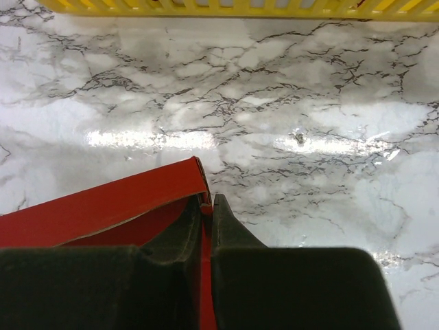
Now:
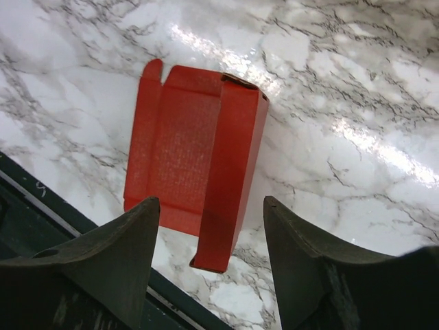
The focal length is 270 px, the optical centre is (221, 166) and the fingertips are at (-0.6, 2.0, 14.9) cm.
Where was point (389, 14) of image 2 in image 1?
[277, 71]
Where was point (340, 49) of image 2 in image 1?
[249, 128]
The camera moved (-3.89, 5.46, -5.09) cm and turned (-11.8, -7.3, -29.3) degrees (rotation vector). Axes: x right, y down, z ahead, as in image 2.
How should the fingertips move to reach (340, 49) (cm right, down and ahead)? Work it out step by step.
Match in image 1: (249, 128)
Lens distortion: small
With the camera's turn undone = (249, 128) rotated by (11.8, 7.3, 29.3) degrees = (316, 99)
Disparity in y = 99 − 49 = 50 px
Pixels from centre = 99 − 166 = -67 px
Depth = (focal length × move down − pixels from centre × move ahead) ÷ disparity = (270 × 5.46 − (-67) × (-5.09)) ÷ 50 = (1474.2 − 341.03) ÷ 50 = 1133.17 ÷ 50 = 22.7 cm
Right of the camera = (x − centre x) × depth ÷ focal length = (340 − 221) × 22.7 ÷ 270 = 10.0 cm
Down from the camera = (y − centre y) × depth ÷ focal length = (49 − 166) × 22.7 ÷ 270 = -9.8 cm
From the fingertips = (right, down, depth) − fingertips = (10.0, -9.8, 22.7) − (-0.6, 2.0, 14.9) = (10.6, -11.8, 7.8) cm
Would the fingertips close on that exact spot? no
